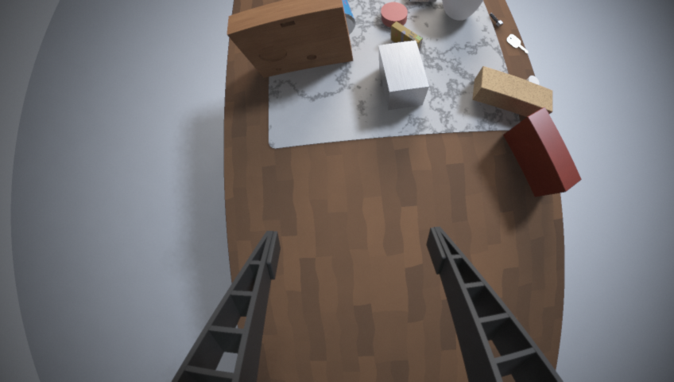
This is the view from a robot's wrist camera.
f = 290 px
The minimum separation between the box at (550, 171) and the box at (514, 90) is 20 millimeters.
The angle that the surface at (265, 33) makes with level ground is 90 degrees.
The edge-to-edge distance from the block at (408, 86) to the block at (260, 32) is 45 millimeters.
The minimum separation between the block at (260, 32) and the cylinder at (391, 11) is 73 millimeters.
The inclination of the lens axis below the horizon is 80 degrees.
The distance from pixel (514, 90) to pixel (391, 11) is 242 millimeters.
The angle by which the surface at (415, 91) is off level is 89 degrees.
